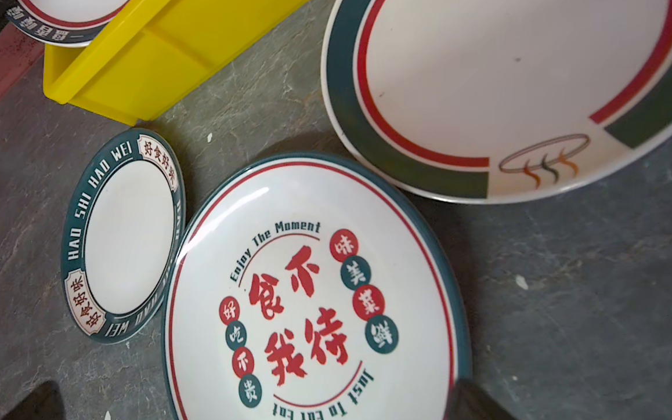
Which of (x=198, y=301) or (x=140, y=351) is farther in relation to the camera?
(x=140, y=351)

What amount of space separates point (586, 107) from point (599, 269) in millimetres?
66

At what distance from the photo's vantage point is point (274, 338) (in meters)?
0.246

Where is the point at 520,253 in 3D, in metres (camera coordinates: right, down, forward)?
(0.082, 0.018, 0.208)

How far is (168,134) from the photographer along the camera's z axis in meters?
0.333

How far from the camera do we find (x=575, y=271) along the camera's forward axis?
0.199 metres

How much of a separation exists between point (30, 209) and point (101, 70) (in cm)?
29.7

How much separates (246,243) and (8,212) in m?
0.442

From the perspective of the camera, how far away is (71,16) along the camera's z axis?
27.3 cm

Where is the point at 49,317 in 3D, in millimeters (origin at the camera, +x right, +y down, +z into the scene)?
(-308, 110, 371)

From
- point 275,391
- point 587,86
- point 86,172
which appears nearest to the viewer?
point 587,86

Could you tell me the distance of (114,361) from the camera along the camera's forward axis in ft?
1.030

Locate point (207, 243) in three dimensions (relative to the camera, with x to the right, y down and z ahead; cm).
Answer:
(-9.2, 2.2, 26.5)

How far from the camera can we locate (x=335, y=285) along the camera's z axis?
23.5cm

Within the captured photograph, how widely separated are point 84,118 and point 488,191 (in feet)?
1.418

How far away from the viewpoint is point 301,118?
0.275 metres

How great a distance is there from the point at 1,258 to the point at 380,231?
525 millimetres

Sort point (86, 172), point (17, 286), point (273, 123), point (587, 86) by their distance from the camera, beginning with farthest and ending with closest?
point (17, 286)
point (86, 172)
point (273, 123)
point (587, 86)

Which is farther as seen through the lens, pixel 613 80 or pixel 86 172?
pixel 86 172

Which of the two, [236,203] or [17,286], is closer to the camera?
[236,203]

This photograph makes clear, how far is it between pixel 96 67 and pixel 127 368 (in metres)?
0.229

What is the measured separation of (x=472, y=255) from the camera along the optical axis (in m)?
0.216

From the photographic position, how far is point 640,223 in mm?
194
